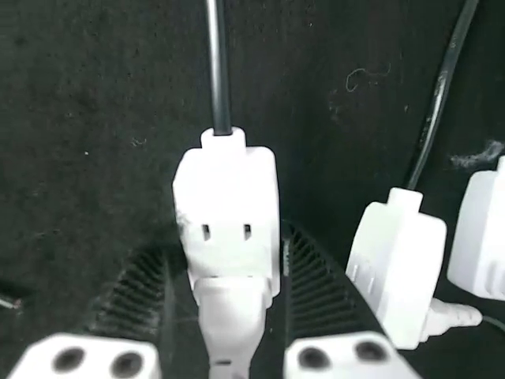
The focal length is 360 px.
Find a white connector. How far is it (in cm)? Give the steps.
Pixel: (225, 181)
Endpoints: (187, 257), (278, 248)
Span in pixels = √((278 − 187)² + (257 − 248)²) = 91 px
Real span ≈ 2.8 cm
Depth = focal length × real span / span in pixels = 360 × 2.8 / 91 = 11.1 cm
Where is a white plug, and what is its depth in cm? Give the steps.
Pixel: (476, 270)
Endpoints: (476, 173), (476, 294)
Span in pixels = 294 − 173 = 121 px
Real span ≈ 4.8 cm
Depth = focal length × real span / span in pixels = 360 × 4.8 / 121 = 14.3 cm
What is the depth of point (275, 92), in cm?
14.6
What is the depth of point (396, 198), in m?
0.13
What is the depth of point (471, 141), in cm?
15.0
